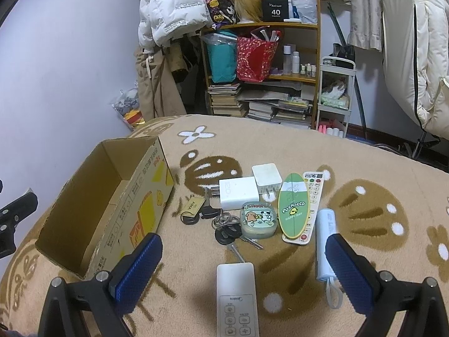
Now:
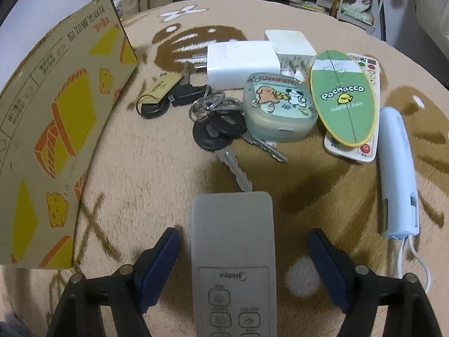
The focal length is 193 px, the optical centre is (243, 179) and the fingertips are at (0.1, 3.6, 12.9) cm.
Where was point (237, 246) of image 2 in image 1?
[238, 285]
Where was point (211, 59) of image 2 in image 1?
[222, 193]
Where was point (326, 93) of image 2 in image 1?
[285, 208]
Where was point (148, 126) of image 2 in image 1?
[188, 229]
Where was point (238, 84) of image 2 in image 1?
[237, 207]
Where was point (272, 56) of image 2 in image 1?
[254, 190]
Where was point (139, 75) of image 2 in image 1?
[176, 192]
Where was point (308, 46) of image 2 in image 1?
[277, 175]
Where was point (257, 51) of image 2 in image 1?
[246, 187]
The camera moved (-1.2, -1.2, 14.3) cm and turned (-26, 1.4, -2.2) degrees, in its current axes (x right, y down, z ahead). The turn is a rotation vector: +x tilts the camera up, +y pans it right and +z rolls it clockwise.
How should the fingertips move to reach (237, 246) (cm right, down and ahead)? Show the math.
Match in image 1: (238, 285)
Lens distortion: too large to triangulate
Estimated depth ≈ 10.2 cm
Right of the camera ≈ -0.3 cm
Down from the camera ≈ 3.7 cm
From the fingertips = (right, down, depth) - fingertips = (-0.3, 3.7, 10.2) - (0.1, 3.6, 12.9) = (-0.4, 0.1, -2.7) cm
Between the fingers? maybe
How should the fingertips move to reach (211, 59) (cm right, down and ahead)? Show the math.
Match in image 1: (222, 193)
Lens distortion: too large to triangulate
Estimated depth ≈ 14.0 cm
Right of the camera ≈ -2.7 cm
Down from the camera ≈ -10.2 cm
From the fingertips = (right, down, depth) - fingertips = (-2.7, -10.2, 14.0) - (0.1, 3.6, 12.9) = (-2.8, -13.8, 1.1) cm
Between the fingers? no
